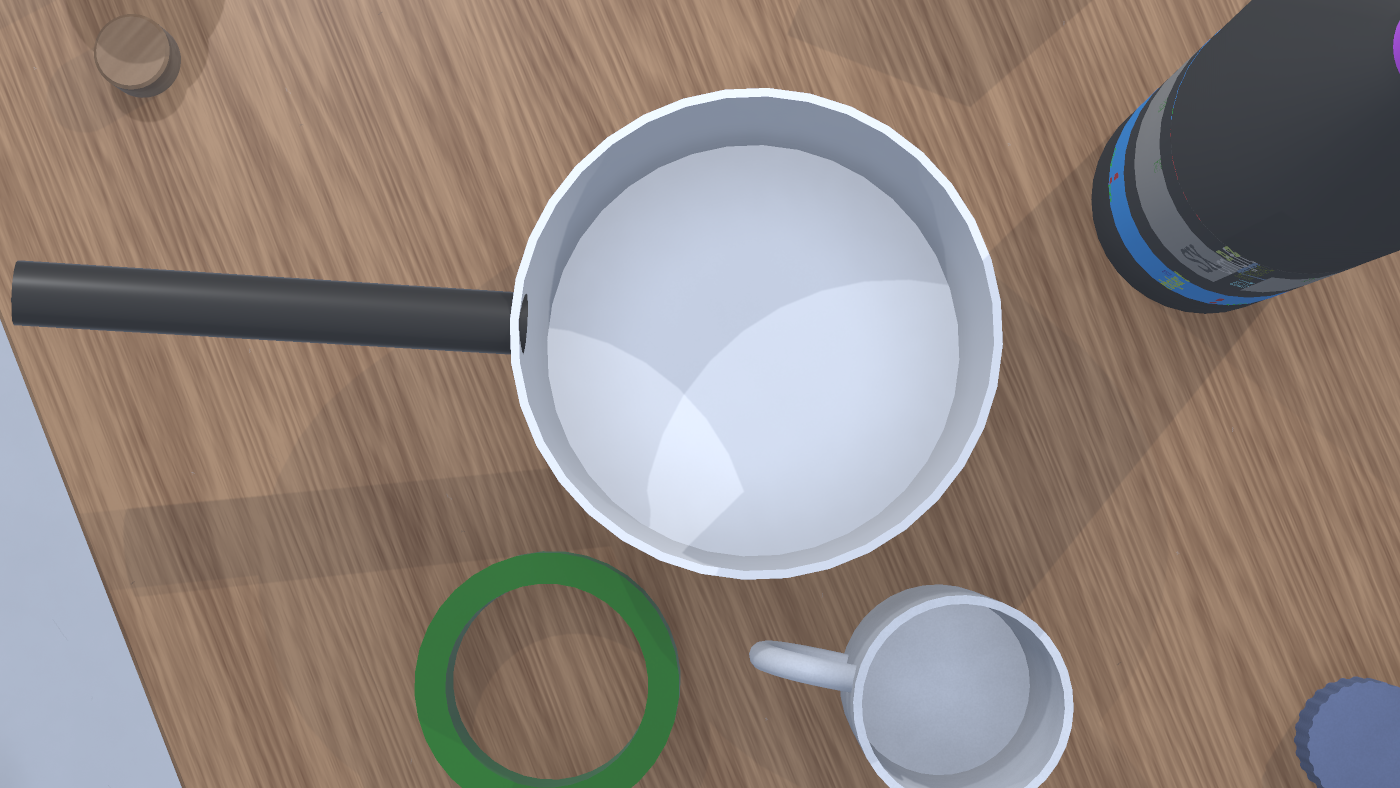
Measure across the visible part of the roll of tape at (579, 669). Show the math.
Physical span ≈ 9.9 cm
Edges: (415, 669), (679, 669)
Span in the image = 679 - 415 = 264 px
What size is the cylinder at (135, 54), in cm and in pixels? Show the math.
Physical span ≈ 3.3 cm
Edges: (106, 25), (168, 87)
Span in the image = sqrt((168 - 106)^2 + (87 - 25)^2) = 88 px
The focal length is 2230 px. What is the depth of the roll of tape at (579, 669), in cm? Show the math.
Depth = focal length * physical span / span in the image = 2230 * 9.9 / 264 = 83.6 cm
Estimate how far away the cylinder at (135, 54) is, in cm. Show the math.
Depth = focal length * physical span / span in the image = 2230 * 3.3 / 88 = 83.6 cm
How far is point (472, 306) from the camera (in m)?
0.769
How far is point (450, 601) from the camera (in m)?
0.836
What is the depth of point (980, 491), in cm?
86.0
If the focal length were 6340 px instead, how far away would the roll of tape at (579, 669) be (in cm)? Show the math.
Depth = focal length * physical span / span in the image = 6340 * 9.9 / 264 = 237.8 cm
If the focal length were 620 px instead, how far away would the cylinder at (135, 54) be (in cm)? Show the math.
Depth = focal length * physical span / span in the image = 620 * 3.3 / 88 = 23.2 cm
